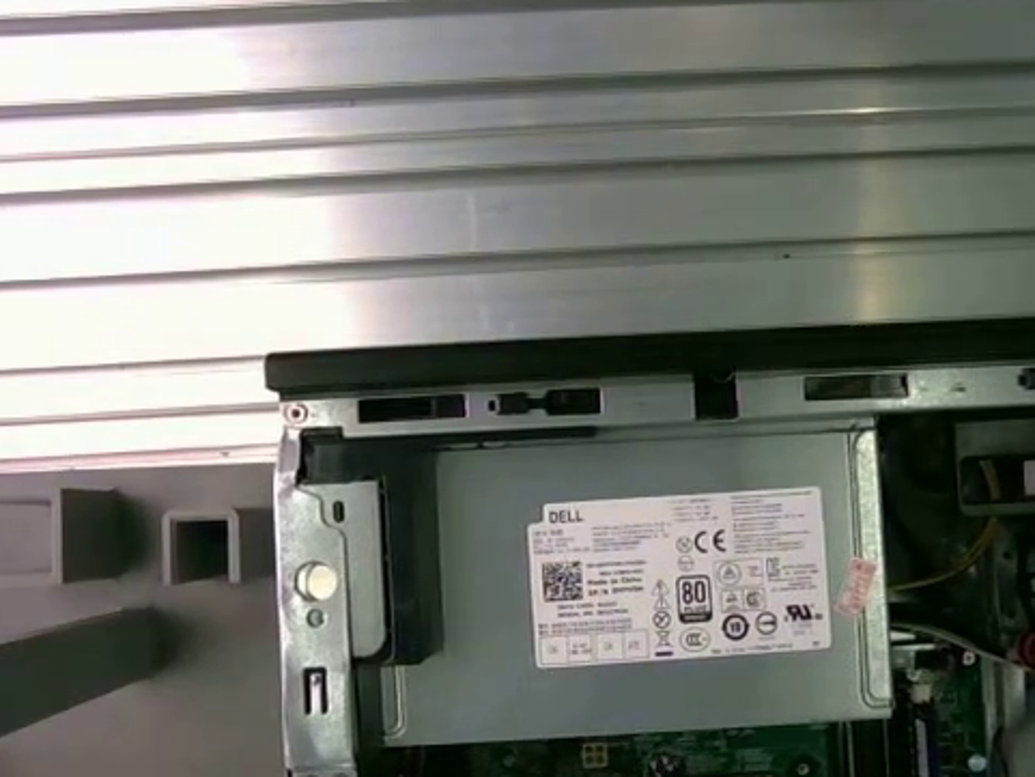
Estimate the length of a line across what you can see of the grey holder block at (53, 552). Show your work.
Real size ≈ 3.6 cm
Opposite edges: (53, 493), (53, 586)
Apparent size = 586 - 493 = 93 px
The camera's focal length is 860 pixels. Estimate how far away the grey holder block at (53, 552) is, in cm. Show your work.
Distance = focal length * real size / apparent size = 860 * 3.6 / 93 = 33.3 cm
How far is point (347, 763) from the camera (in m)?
0.21
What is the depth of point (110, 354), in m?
0.38
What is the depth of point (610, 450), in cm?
22.2
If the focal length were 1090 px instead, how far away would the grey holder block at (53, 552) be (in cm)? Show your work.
Distance = focal length * real size / apparent size = 1090 * 3.6 / 93 = 42.2 cm
